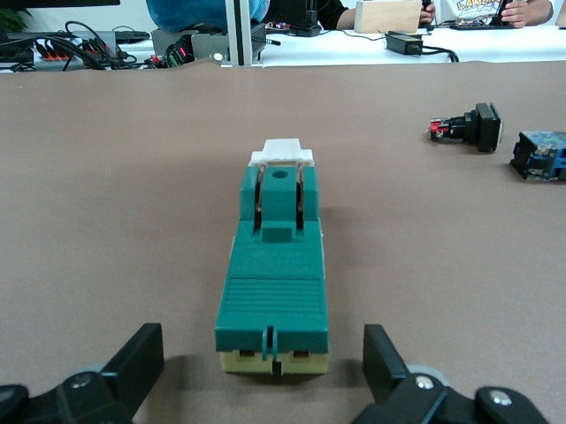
Point (230,41) farther than point (237,203) by? Use centimetres. Digits only.
Answer:
36.8
If you measured straight from point (140,41) to point (87,339) with a ruler, what would you get? Use centimetres. Digits only.
Answer:
115.2
Check if point (140,41) is closer to camera than point (87,339).
Answer:
nope
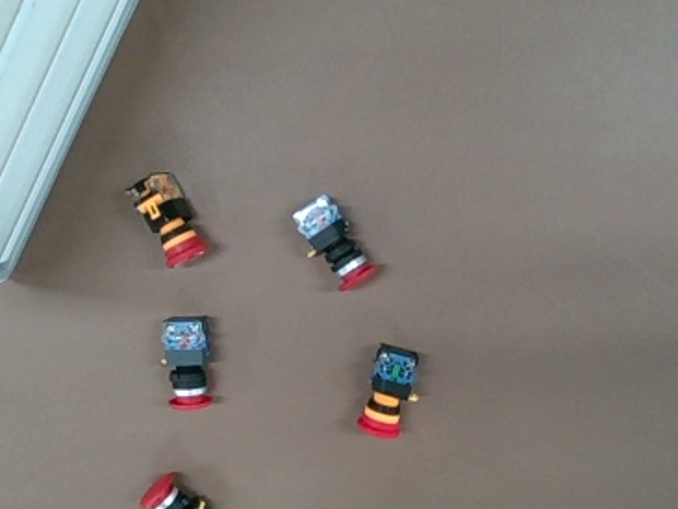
If you measured straight from point (406,398) to point (436,148) with a ruler, what would you get? Use centimetres. Digits only.
Answer:
21.0
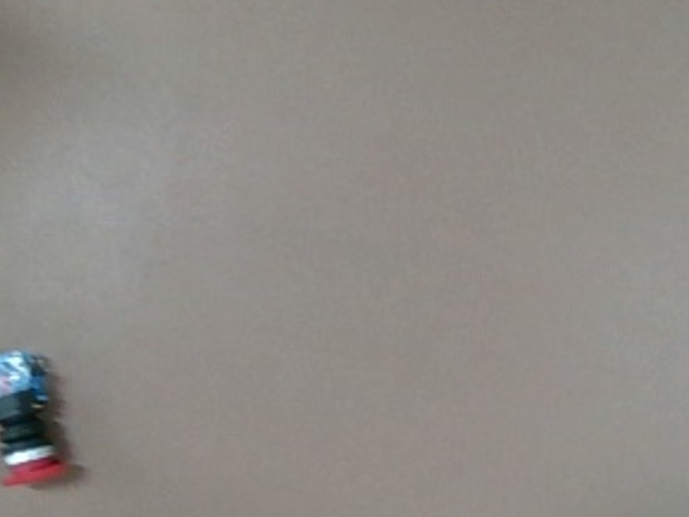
If you measured straight from point (253,299) to point (463,420) with a ruler, what would you get? Use centimetres. Digits only.
Answer:
14.4
